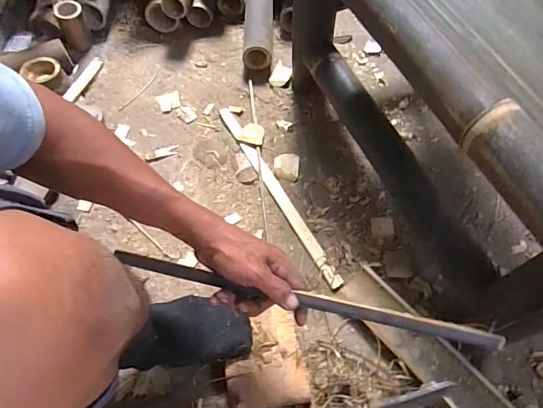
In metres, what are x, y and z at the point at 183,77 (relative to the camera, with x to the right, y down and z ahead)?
(-0.194, -0.279, 0.894)

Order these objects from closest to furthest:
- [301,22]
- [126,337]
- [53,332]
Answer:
[53,332]
[126,337]
[301,22]

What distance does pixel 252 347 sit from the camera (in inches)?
23.41

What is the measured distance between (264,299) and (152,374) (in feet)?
0.84

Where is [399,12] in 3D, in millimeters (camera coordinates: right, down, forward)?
(151, -226, 472)

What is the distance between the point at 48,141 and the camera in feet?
1.26

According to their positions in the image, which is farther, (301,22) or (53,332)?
(301,22)

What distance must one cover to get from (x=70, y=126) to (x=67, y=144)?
17 millimetres

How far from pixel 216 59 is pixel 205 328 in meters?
0.60

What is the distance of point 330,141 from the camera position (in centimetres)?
81.3

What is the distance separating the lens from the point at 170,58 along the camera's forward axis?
91.9 centimetres

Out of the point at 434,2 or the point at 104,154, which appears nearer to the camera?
the point at 104,154

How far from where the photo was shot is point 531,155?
38.0 cm

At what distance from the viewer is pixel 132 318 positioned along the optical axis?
0.655 ft

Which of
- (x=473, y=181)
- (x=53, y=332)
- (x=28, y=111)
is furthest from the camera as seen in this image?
(x=473, y=181)

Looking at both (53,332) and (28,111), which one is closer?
(53,332)

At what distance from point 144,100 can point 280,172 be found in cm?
33.3

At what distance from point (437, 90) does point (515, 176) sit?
12.4 cm

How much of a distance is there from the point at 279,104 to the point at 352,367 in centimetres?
52.8

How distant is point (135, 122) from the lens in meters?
0.83

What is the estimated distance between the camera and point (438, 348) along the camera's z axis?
600 millimetres

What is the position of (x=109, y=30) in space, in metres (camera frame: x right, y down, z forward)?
(-0.368, -0.396, 0.923)

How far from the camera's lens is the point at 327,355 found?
0.62 metres
